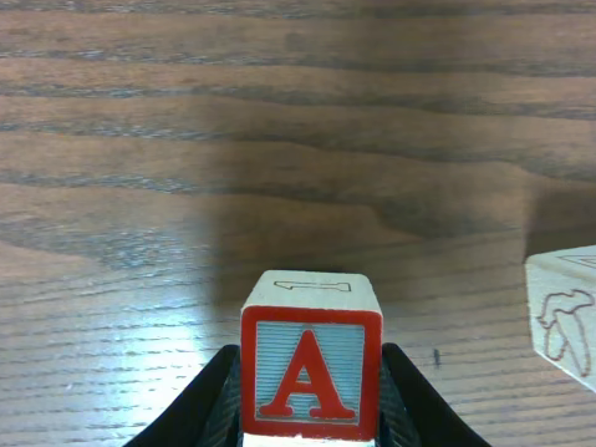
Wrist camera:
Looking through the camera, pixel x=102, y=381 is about 11.8 cm away.
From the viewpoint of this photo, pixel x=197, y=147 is 11.2 cm away.
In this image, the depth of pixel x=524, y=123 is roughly 11.4 cm.
